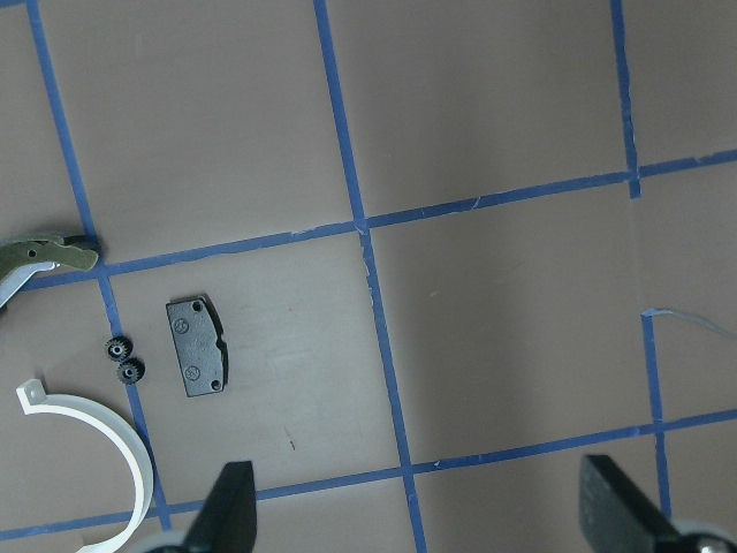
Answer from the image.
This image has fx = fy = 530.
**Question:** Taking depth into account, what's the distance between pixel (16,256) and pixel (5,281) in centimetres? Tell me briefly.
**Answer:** Approximately 2.7 centimeters.

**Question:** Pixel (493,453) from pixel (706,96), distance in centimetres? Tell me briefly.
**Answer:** Around 37.1 centimeters, point to point.

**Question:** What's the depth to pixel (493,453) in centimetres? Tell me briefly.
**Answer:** Close to 51.1 centimeters.

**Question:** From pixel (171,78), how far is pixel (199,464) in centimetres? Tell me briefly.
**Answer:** Estimated: 35.5 centimeters.

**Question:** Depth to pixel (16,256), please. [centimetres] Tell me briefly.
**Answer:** 46.1 centimeters.

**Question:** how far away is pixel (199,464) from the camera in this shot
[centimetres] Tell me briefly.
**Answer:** About 51.4 centimeters from the camera.

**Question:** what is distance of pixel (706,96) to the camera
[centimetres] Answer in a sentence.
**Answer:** I'd estimate 45.9 centimeters.

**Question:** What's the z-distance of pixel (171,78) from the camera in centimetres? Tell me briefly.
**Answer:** Roughly 45.8 centimeters from the viewpoint.

